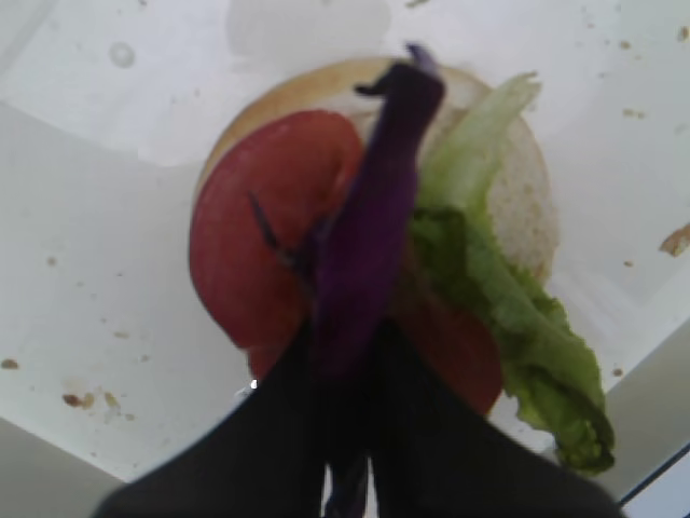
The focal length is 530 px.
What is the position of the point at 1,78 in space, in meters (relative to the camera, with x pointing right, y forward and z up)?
(-0.084, 0.130, 0.038)

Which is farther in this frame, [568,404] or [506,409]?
[506,409]

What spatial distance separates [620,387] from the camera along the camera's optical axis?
170mm

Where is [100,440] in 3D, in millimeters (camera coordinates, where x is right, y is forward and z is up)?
(-79, 171, -66)

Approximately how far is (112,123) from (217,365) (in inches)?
2.99

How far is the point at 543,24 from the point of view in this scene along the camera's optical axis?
0.131m

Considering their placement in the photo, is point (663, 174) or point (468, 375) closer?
point (468, 375)

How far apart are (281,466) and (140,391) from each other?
0.387 ft

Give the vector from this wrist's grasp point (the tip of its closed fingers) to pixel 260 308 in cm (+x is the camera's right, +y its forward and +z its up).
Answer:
(-2.1, 0.2, 1.1)

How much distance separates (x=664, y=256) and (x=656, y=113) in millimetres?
43

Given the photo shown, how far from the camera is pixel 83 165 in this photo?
139mm

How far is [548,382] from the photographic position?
0.125 metres

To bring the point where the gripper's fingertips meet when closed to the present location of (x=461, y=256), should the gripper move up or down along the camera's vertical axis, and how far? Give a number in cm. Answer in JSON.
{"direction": "up", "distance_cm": 2.3}

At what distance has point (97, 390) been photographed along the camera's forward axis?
0.164 meters

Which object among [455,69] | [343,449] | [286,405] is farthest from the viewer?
[455,69]

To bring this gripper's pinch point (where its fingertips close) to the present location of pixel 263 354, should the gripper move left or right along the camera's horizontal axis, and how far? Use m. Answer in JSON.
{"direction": "left", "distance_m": 0.021}

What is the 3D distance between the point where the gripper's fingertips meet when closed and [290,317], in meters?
0.017

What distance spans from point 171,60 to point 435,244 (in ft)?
0.255

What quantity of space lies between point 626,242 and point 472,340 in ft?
0.207

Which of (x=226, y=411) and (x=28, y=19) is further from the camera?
(x=226, y=411)

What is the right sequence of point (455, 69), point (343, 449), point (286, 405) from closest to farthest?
point (286, 405) → point (343, 449) → point (455, 69)

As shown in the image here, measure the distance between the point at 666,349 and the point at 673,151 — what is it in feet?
0.206

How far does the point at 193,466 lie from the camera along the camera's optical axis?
63 millimetres

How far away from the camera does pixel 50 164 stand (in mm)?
138

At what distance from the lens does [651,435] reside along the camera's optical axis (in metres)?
0.158

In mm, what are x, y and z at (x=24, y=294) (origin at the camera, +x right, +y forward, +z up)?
(-91, 151, -17)

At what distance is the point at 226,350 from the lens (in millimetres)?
160
